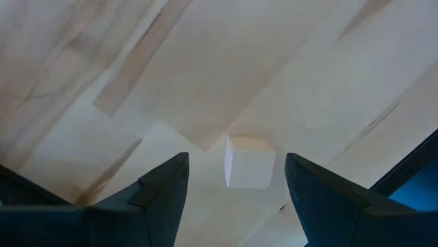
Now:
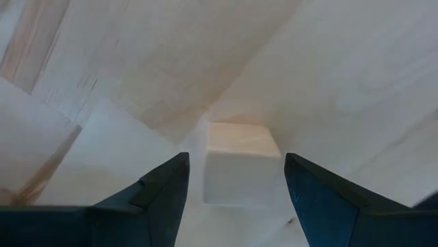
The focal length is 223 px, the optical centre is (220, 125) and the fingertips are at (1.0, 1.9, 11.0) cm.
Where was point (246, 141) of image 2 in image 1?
[255, 146]
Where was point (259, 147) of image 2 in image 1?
[262, 150]
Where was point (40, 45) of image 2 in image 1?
[125, 87]
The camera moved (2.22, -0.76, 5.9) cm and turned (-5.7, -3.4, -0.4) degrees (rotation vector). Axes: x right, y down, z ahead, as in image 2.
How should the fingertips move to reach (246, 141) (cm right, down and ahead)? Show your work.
Match in image 1: (255, 146)
Lens distortion: small
Corrected for the turn = (255, 146) rotated by (5.7, 3.4, 0.4) degrees = (268, 124)
Disparity in x = 268 - 246 = 22 px
Pixels from centre = 268 - 220 = 48 px
Depth = (focal length * move right - pixels from centre * move ahead) / disparity = (223 * 2.22 - 48 * 5.9) / 22 = (495.06 - 283.2) / 22 = 211.86 / 22 = 9.6 cm
Right of the camera = (x - centre x) * depth / focal length = (246 - 220) * 9.6 / 223 = 1.1 cm
Down from the camera = (y - centre y) * depth / focal length = (141 - 125) * 9.6 / 223 = 0.7 cm
From the fingertips = (right, down, depth) - fingertips = (1.1, 0.7, 9.6) - (1.0, 1.9, 11.0) = (0.1, -1.2, -1.4) cm
Would closing now pinch that exact spot? maybe
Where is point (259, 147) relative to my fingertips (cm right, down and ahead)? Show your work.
Match in image 1: (262, 150)
Lens distortion: small
Corrected for the turn = (262, 150) rotated by (5.7, 3.4, 0.4) degrees = (275, 128)
Disparity in y = 128 - 147 = -19 px
Pixels from centre = 128 - 125 = 3 px
Depth = (focal length * move down - pixels from centre * move ahead) / disparity = (223 * (-0.76) - 3 * 5.9) / (-19) = (-169.48 - 17.7) / (-19) = -187.18 / (-19) = 9.9 cm
Right of the camera = (x - centre x) * depth / focal length = (259 - 220) * 9.9 / 223 = 1.7 cm
Down from the camera = (y - centre y) * depth / focal length = (147 - 125) * 9.9 / 223 = 1.0 cm
From the fingertips = (right, down, depth) - fingertips = (1.7, 1.0, 9.9) - (1.0, 1.9, 11.0) = (0.7, -0.9, -1.1) cm
Would closing now pinch that exact spot? maybe
